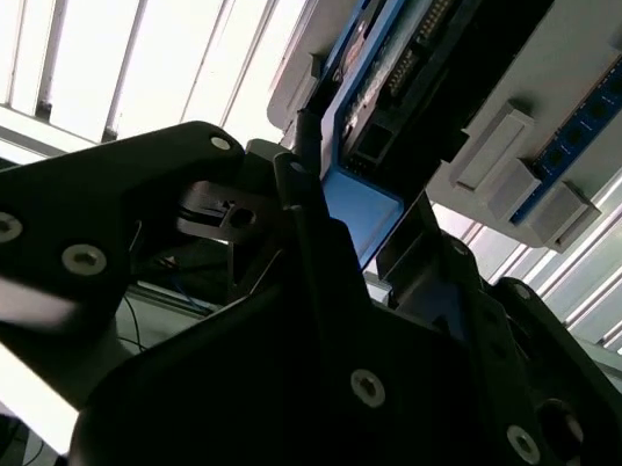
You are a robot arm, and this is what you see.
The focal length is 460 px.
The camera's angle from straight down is 36°.
